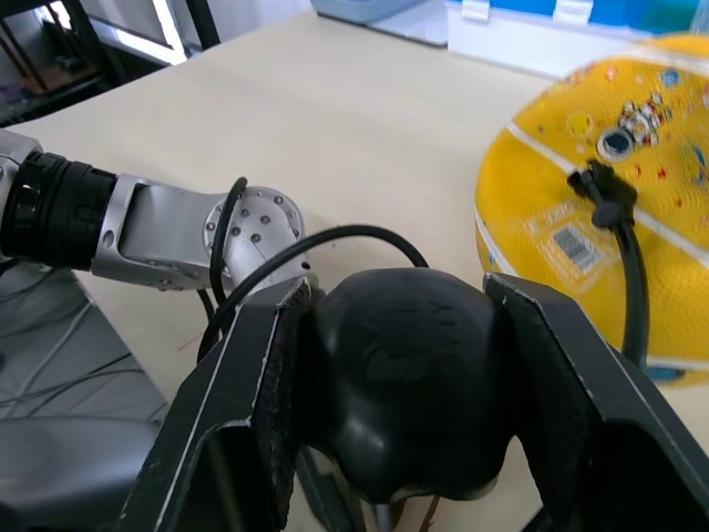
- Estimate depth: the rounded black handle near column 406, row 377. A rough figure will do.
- 7 centimetres.
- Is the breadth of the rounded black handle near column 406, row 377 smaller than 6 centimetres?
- Yep.
